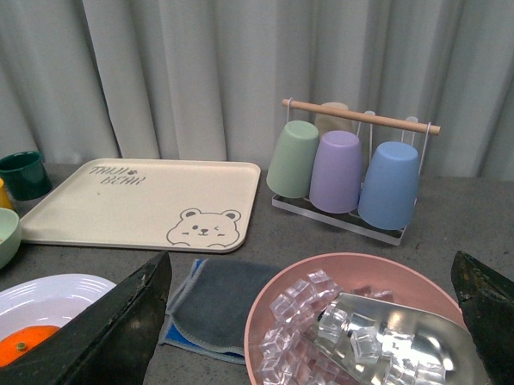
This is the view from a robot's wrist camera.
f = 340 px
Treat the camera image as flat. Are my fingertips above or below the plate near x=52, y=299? Above
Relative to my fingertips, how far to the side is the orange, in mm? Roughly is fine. 258 mm left
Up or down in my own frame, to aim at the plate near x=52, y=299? Down
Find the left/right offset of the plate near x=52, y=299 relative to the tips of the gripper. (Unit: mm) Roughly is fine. 281 mm left
